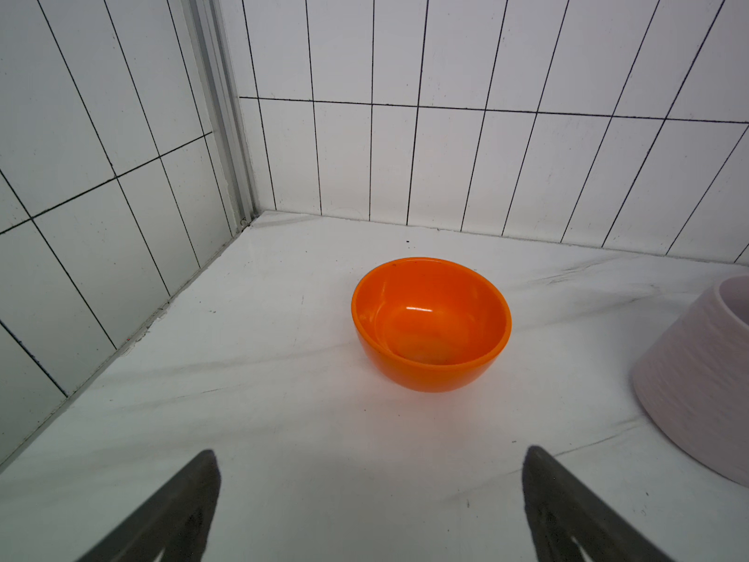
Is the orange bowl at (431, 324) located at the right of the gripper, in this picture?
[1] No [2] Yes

[2] Yes

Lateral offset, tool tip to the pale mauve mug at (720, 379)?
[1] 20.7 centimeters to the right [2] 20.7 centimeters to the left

[1] 20.7 centimeters to the right

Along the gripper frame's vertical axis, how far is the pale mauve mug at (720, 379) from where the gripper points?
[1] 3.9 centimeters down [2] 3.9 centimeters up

[1] 3.9 centimeters down

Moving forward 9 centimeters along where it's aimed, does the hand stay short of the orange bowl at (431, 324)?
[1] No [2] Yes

[2] Yes

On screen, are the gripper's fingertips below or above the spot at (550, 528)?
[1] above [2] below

[1] above

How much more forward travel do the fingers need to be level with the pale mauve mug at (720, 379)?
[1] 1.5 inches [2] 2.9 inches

[2] 2.9 inches

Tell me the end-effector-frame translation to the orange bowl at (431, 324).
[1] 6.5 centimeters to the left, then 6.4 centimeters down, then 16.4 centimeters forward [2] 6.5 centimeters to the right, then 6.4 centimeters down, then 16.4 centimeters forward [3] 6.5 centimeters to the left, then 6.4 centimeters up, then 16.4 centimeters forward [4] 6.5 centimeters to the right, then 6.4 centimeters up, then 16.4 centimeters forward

[2] 6.5 centimeters to the right, then 6.4 centimeters down, then 16.4 centimeters forward

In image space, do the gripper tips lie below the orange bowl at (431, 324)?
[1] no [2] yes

[2] yes

